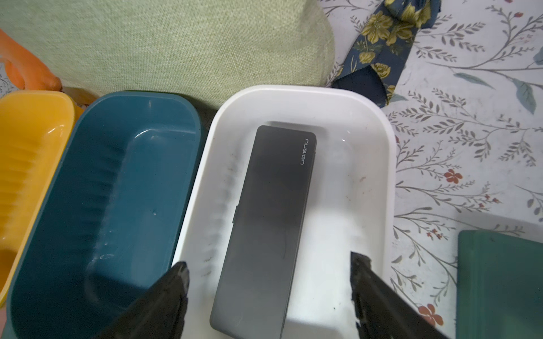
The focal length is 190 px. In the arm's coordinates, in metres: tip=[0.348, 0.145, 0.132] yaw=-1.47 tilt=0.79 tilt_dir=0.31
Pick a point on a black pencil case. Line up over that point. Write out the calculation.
Black pencil case: pixel (273, 205)
Spot straight below the gripper: (289, 253)
Gap right in the picture ≈ -0.015 m
Gap up in the picture ≈ 0.043 m
Picture right, in the arm's axes = (cos(yaw), sin(yaw)) = (cos(-1.47), sin(-1.47)) = (0.101, -0.995)
Picture up, in the arm's axes = (-sin(yaw), cos(yaw)) = (0.995, 0.101)
Move = gap right × picture right + gap up × picture up = -0.015 × (0.101, -0.995) + 0.043 × (0.995, 0.101) = (0.041, 0.019) m
Goal = tip + move = (0.348, 0.145) + (0.041, 0.019) = (0.389, 0.164) m
Length of the move = √(0.041² + 0.019²) = 0.045 m
Lined up before moving (within 0.02 m)? 0.045 ≥ 0.02, so no
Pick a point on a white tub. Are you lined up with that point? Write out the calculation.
White tub: pixel (293, 91)
Spot straight below the gripper: (289, 253)
Gap right in the picture ≈ 0.012 m
Gap up in the picture ≈ 0.137 m
Picture right, in the arm's axes = (cos(yaw), sin(yaw)) = (cos(-1.47), sin(-1.47)) = (0.101, -0.995)
Picture up, in the arm's axes = (-sin(yaw), cos(yaw)) = (0.995, 0.101)
Move = gap right × picture right + gap up × picture up = 0.012 × (0.101, -0.995) + 0.137 × (0.995, 0.101) = (0.138, 0.002) m
Goal = tip + move = (0.348, 0.145) + (0.138, 0.002) = (0.486, 0.147) m
Length of the move = √(0.138² + 0.002²) = 0.138 m
Lined up (within 0.02 m)? 0.138 ≥ 0.02, so no
